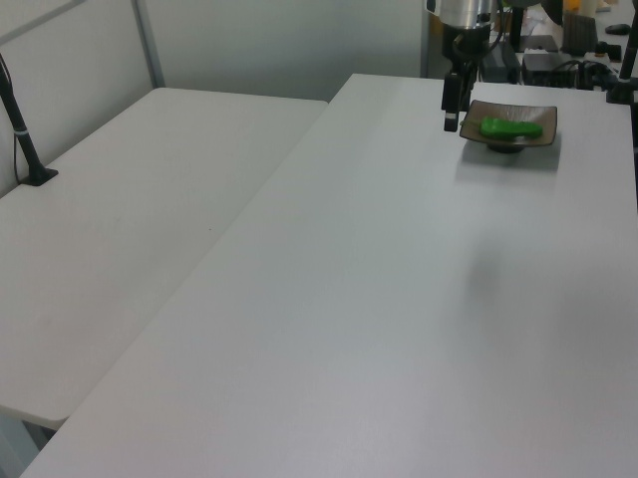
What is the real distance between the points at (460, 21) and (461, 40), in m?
0.032
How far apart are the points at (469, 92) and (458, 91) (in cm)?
12.2
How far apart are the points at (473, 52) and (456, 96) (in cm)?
7.3
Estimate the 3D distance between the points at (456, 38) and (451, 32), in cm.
1.3
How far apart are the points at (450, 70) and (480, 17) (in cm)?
10.4
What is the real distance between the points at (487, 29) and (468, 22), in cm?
5.3
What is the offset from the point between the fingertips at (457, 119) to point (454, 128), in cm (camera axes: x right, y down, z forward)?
-1.6, 2.4, -4.7
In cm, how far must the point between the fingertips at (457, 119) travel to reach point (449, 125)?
5.6
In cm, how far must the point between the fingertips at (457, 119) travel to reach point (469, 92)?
5.7
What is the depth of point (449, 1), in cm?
93.1
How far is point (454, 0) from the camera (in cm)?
92.3
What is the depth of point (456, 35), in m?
0.955
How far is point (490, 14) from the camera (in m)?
0.933
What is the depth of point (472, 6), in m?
0.917
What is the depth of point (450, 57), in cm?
98.0
